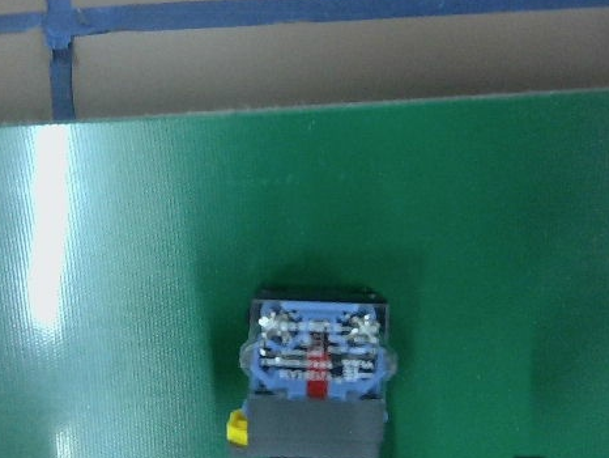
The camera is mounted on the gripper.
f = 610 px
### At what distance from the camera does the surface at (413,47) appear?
approximately 0.23 m

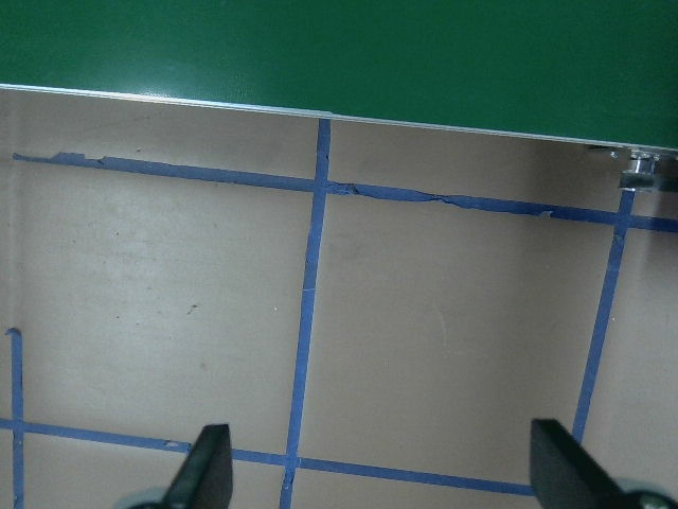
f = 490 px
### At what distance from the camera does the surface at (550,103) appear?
approximately 0.30 m

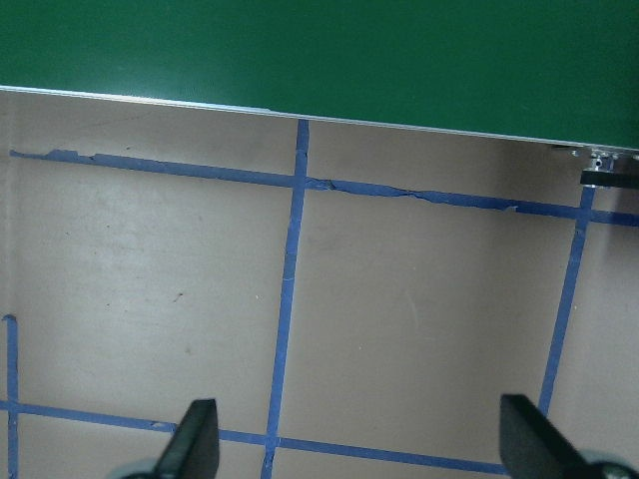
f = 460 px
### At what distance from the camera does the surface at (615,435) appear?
approximately 0.41 m

